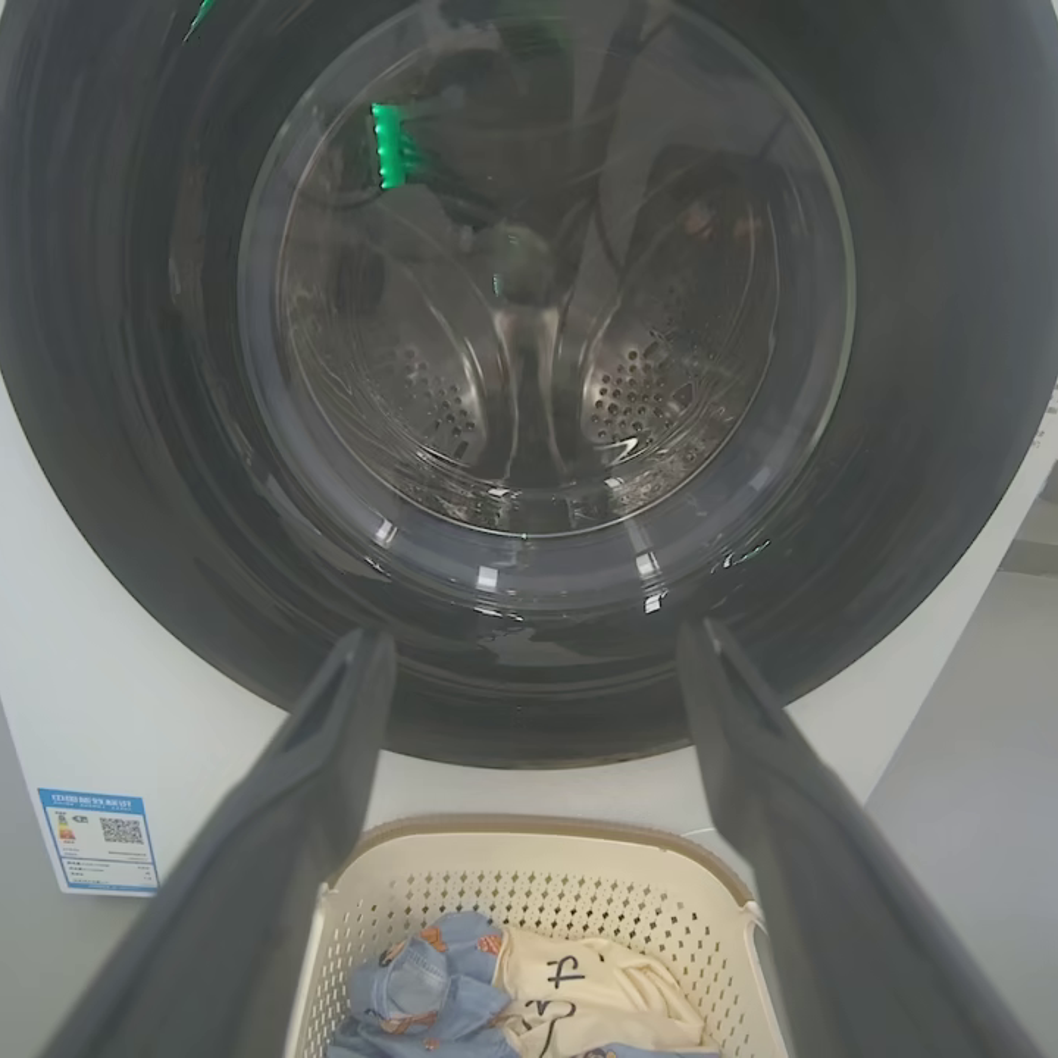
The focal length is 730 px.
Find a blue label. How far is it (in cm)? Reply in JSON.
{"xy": [100, 842], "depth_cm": 49.0}
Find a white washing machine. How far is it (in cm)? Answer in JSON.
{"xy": [59, 648], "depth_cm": 40.4}
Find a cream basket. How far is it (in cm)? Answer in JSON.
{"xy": [528, 860], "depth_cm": 51.4}
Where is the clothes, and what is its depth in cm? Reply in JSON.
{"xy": [491, 1001], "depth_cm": 47.5}
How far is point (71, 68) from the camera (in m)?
0.251
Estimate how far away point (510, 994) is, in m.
0.486
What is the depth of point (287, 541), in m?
0.373
